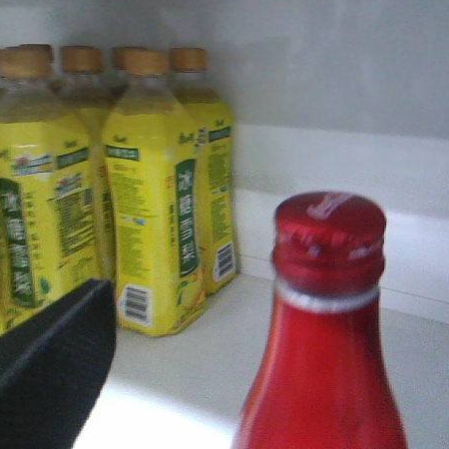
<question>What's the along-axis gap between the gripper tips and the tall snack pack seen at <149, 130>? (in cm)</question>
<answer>24.8</answer>
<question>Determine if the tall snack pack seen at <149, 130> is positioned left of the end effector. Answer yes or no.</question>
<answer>Yes.</answer>
